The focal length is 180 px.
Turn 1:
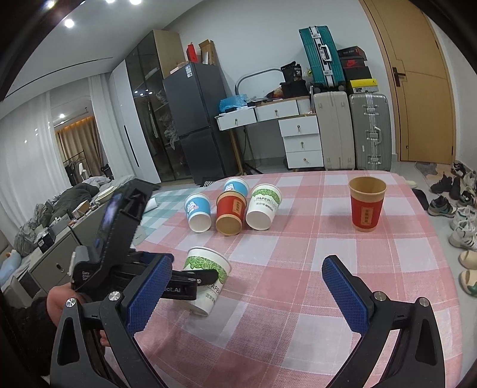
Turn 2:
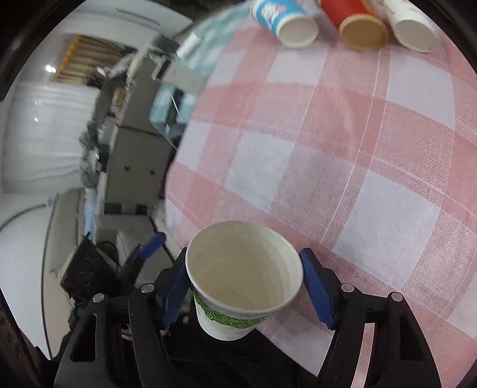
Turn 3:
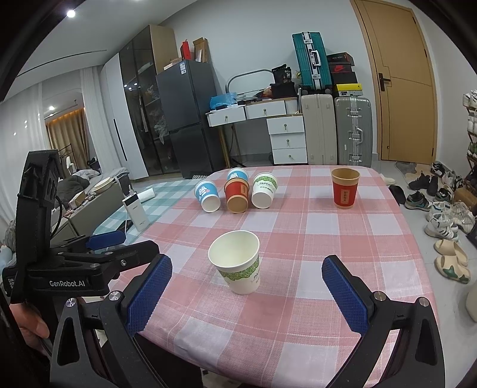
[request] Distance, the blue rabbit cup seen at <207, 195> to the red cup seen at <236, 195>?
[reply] 9 cm.
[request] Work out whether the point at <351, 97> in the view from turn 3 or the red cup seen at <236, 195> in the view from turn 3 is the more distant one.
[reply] The point at <351, 97> in the view from turn 3.
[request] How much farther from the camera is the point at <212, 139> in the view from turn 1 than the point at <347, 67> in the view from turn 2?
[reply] 176 cm.
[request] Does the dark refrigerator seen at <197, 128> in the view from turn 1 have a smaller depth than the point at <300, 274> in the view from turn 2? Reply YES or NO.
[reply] NO.
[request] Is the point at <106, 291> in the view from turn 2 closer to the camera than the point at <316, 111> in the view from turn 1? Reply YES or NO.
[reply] YES.
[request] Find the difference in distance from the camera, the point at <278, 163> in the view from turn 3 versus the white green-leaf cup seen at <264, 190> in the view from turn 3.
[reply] 140 cm.
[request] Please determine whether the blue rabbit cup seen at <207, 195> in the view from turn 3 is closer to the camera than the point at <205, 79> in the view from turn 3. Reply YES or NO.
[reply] YES.
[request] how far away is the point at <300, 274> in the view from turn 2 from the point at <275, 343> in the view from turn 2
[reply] 14 cm.
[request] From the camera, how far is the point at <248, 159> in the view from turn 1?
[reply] 237 cm.
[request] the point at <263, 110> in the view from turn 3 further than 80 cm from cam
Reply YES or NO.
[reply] YES.
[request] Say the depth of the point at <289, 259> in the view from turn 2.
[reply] 11 cm.
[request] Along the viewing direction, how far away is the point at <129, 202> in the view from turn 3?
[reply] 64 cm.
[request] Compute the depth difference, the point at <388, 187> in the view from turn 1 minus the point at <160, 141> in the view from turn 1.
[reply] -196 cm.
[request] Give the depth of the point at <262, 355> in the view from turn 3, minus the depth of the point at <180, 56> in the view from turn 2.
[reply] -37 cm.
